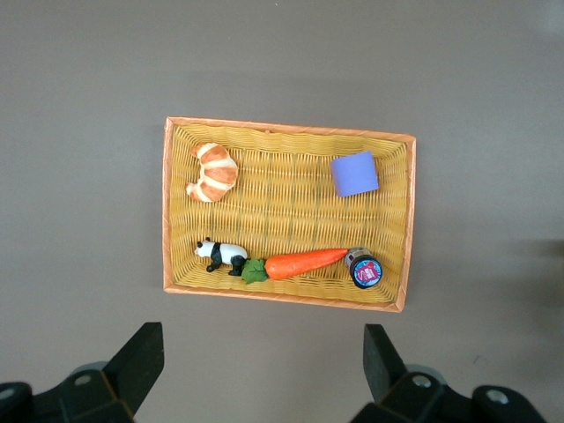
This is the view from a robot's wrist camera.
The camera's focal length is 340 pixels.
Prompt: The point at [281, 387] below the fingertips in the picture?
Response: Yes.

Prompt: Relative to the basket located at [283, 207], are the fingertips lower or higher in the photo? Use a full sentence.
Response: The fingertips are lower in the photo.

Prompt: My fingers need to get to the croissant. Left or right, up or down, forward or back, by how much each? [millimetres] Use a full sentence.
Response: To land the fingertips on the croissant, translate the gripper 98 mm to the left, 99 mm up and 398 mm forward.

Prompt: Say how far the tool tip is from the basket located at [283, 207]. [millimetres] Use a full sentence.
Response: From the end effector fingertips to the basket it is 442 mm.

